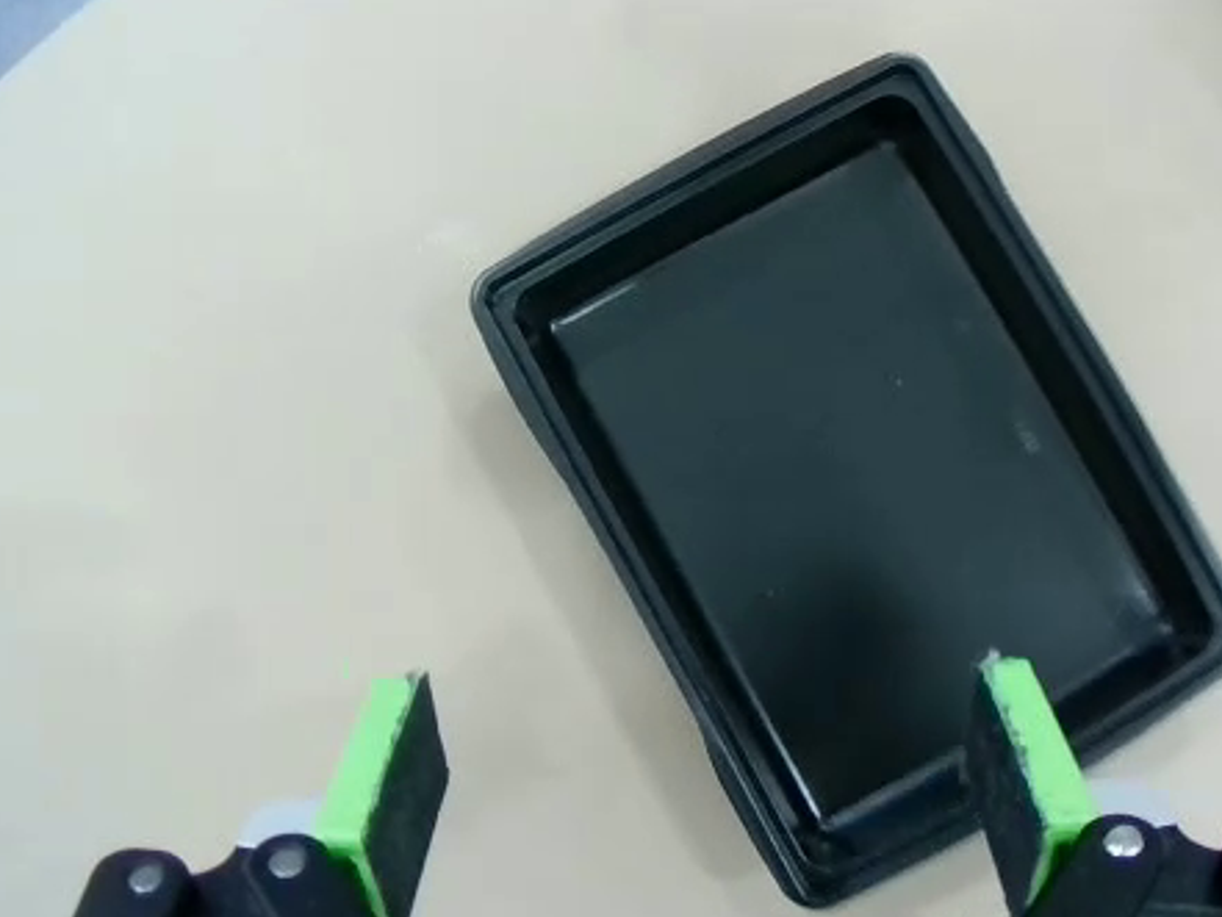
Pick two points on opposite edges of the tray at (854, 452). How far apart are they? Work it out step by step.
Real size ~ 13.5 cm
Opposite edges: (635, 598), (1095, 348)
Size in pixels = sqrt((1095 - 635)**2 + (598 - 348)**2) = 524 px
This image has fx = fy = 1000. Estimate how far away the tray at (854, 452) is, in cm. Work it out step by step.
Distance = focal length * real size / size in pixels = 1000 * 13.5 / 524 = 25.8 cm
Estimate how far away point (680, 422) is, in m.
0.279
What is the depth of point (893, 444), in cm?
27.3
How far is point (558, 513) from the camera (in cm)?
27.9
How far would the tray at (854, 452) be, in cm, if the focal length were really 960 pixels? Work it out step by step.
Distance = focal length * real size / size in pixels = 960 * 13.5 / 524 = 24.7 cm
